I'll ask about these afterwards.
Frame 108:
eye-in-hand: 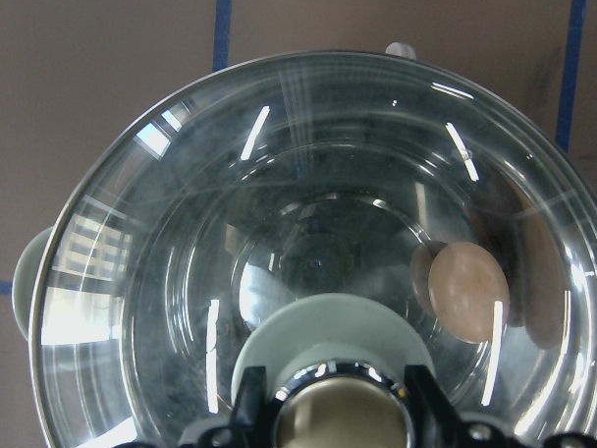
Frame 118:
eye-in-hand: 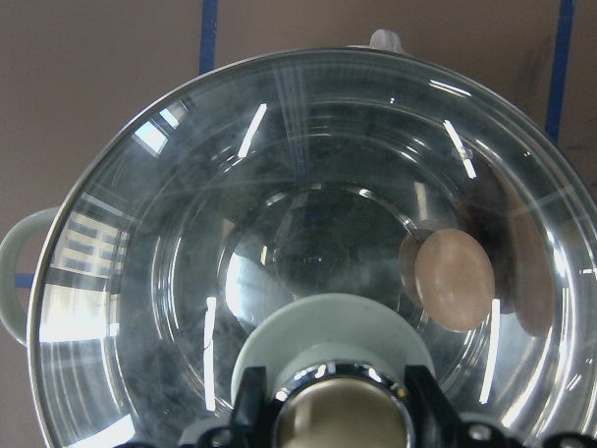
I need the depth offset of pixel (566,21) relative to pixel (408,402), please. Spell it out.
seventeen centimetres
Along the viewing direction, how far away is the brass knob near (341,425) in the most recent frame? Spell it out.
thirteen centimetres
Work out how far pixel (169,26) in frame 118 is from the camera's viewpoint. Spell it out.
thirty centimetres
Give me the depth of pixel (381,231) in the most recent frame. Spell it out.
twenty-seven centimetres
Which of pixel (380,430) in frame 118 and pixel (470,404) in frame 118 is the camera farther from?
pixel (470,404) in frame 118
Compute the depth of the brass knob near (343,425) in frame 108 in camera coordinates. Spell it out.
thirteen centimetres
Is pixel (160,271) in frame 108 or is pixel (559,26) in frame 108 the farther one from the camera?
pixel (559,26) in frame 108
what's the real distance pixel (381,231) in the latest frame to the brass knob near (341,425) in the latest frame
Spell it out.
sixteen centimetres
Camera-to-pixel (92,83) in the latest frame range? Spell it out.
thirty-one centimetres
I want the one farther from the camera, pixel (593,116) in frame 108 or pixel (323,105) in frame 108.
pixel (593,116) in frame 108
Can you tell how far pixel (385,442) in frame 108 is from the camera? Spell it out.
thirteen centimetres
